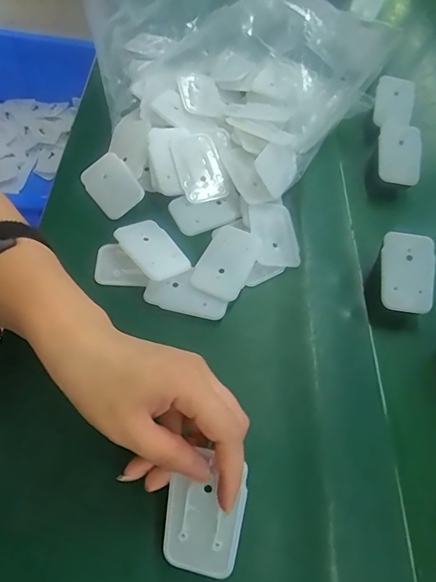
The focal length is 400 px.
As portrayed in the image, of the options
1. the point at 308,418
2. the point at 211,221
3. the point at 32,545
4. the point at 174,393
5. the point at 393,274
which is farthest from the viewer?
the point at 211,221

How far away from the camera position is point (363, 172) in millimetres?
432

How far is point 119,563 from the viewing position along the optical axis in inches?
9.94

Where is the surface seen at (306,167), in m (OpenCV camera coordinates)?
(0.094, -0.130, 0.423)

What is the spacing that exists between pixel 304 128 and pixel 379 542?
14.65 inches

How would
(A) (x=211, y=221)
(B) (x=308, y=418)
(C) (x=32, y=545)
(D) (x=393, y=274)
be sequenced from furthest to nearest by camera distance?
(A) (x=211, y=221) > (D) (x=393, y=274) > (B) (x=308, y=418) > (C) (x=32, y=545)

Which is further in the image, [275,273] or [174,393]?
[275,273]

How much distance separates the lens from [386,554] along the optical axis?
0.28 meters

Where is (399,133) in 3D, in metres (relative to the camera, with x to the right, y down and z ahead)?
(0.181, -0.157, 0.399)

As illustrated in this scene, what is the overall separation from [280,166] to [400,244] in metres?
0.13

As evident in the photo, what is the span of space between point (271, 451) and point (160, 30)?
0.37 m

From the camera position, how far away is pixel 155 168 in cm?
38.4

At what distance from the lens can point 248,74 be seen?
0.45 metres

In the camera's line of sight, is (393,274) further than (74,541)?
Yes

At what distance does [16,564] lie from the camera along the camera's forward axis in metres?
0.25

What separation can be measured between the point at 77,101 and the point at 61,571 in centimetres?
75.0

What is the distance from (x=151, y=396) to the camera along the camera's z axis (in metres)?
0.21

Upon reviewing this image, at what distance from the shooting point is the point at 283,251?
0.36 meters

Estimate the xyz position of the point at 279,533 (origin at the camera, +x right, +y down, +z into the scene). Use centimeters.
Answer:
(4.0, 15.8, 26.5)

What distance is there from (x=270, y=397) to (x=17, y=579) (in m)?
0.20

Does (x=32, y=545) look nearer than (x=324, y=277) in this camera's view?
Yes

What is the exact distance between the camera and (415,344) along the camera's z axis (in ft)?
1.12

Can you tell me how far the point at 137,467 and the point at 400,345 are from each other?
0.770 feet
